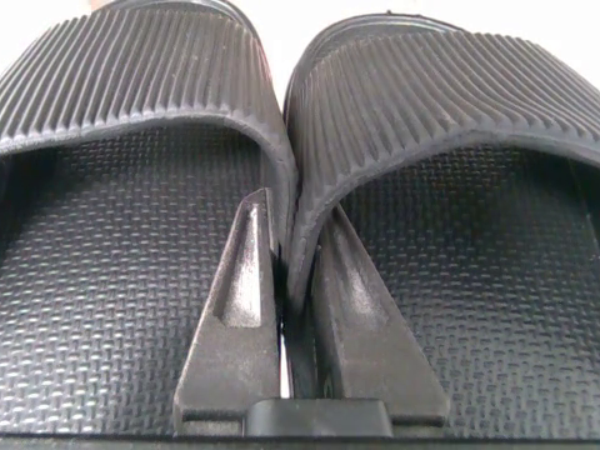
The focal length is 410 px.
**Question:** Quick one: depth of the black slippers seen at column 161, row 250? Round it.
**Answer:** Around 5 in.

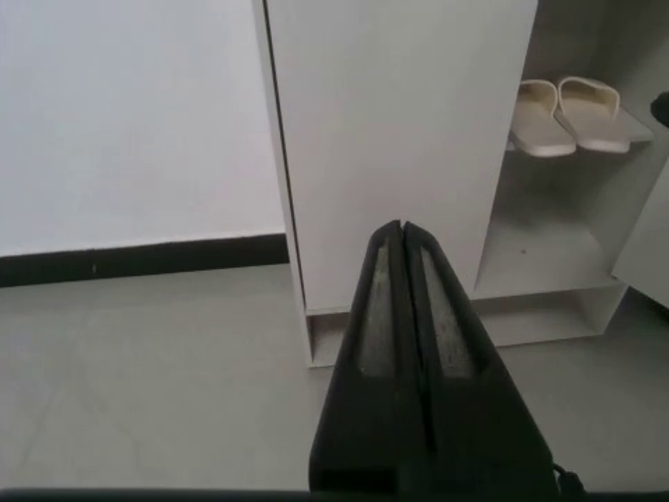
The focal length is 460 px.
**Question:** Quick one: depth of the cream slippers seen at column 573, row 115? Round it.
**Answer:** Around 25 in.

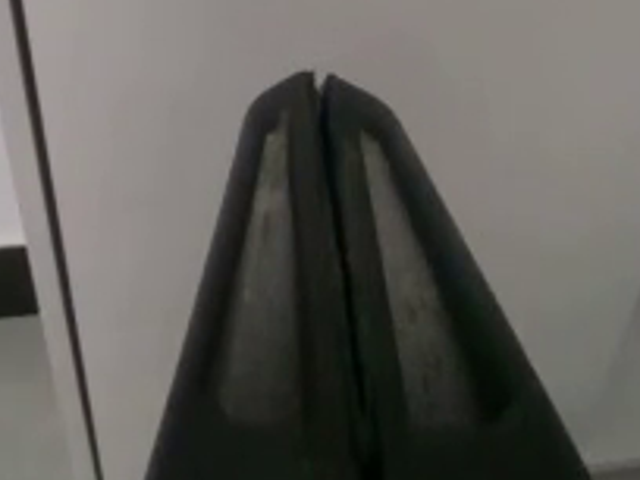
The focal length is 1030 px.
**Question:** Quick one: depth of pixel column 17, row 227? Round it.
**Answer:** Around 30 in.

